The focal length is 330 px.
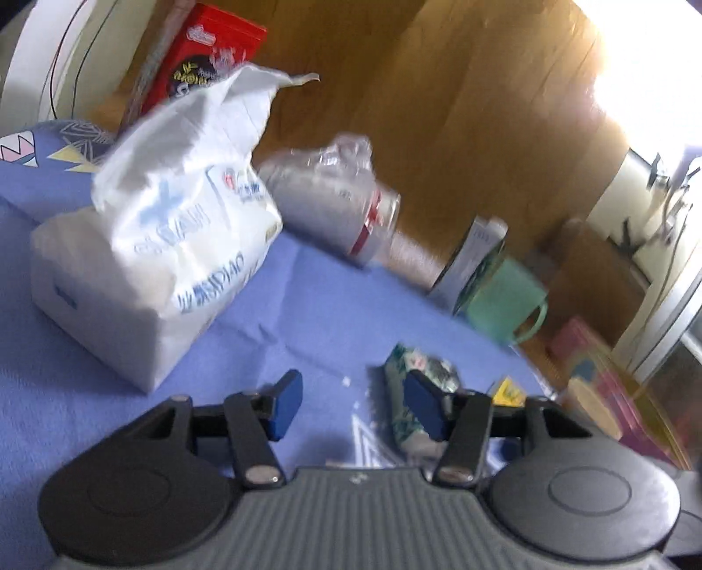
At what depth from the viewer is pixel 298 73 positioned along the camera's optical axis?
340 mm

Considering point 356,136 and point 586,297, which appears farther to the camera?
point 586,297

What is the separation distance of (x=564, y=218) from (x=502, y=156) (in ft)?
0.521

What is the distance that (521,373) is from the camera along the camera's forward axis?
35.5 cm

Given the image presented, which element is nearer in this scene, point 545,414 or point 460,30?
point 545,414

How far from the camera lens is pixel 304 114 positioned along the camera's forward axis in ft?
1.219

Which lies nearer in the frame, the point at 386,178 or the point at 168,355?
the point at 168,355

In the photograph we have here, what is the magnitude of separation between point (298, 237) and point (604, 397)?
0.417 meters

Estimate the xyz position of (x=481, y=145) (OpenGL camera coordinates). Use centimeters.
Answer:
(16.9, 20.9, -39.4)

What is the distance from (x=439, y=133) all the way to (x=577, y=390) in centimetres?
35.3

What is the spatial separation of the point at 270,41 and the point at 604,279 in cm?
66.5

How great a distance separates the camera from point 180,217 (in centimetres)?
12.1

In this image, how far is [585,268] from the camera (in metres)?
0.463

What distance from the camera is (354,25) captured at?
0.305 meters

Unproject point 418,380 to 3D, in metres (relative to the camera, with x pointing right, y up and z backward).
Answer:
(0.023, -0.033, -0.123)

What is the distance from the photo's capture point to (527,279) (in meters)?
0.380

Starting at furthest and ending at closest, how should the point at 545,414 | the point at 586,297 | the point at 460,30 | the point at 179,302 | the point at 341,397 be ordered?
the point at 586,297
the point at 460,30
the point at 341,397
the point at 179,302
the point at 545,414

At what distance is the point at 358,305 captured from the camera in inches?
11.20

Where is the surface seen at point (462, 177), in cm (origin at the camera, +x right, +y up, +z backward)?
(14.4, 16.6, -41.9)

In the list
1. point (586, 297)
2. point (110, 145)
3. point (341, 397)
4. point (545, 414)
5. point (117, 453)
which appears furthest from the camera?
point (586, 297)

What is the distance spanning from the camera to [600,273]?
18.49 inches

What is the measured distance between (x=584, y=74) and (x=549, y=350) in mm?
471

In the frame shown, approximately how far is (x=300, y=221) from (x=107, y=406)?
26.8cm
